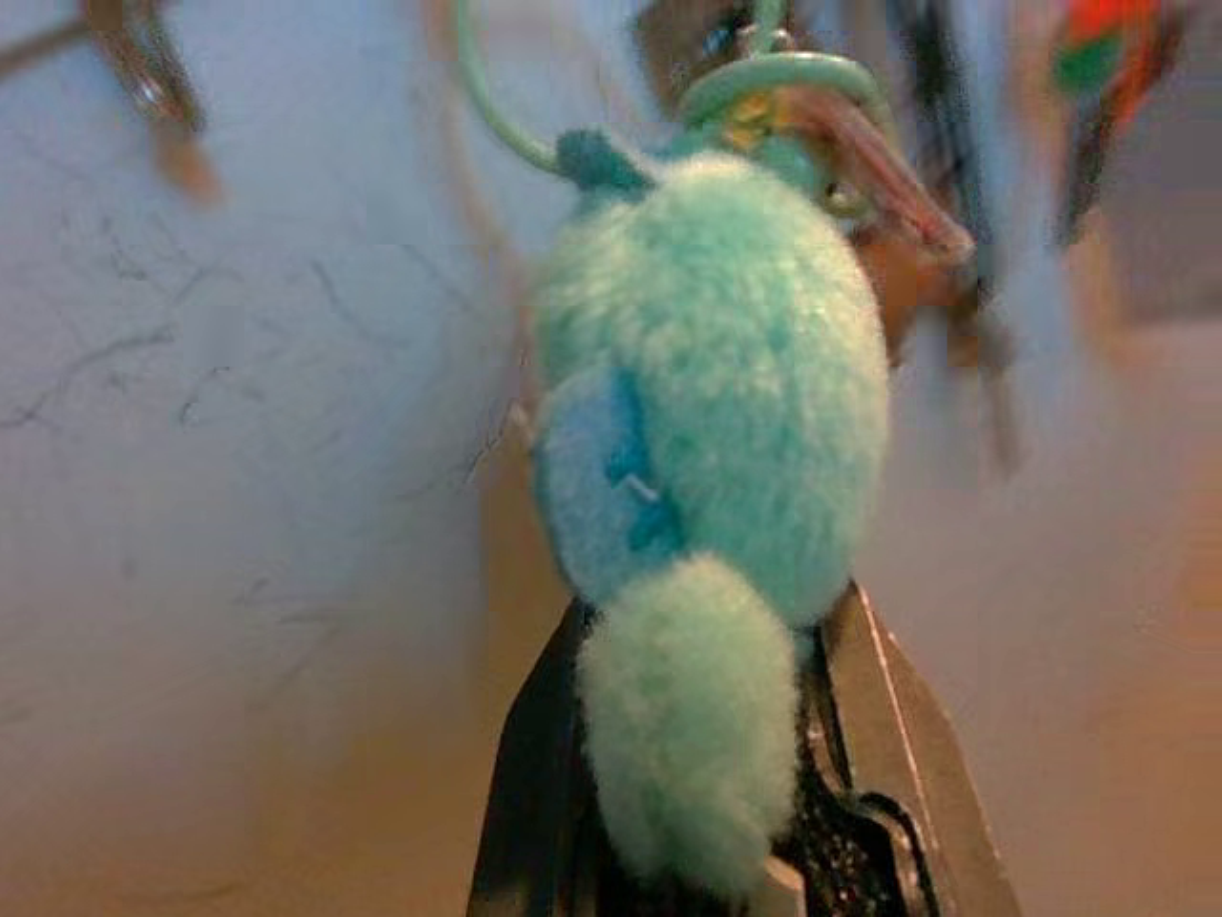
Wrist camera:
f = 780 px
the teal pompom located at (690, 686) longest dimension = 1.0 inches
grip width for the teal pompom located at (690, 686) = 0.7 inches
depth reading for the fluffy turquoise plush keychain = 2.6 inches
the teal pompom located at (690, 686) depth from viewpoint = 2.4 inches
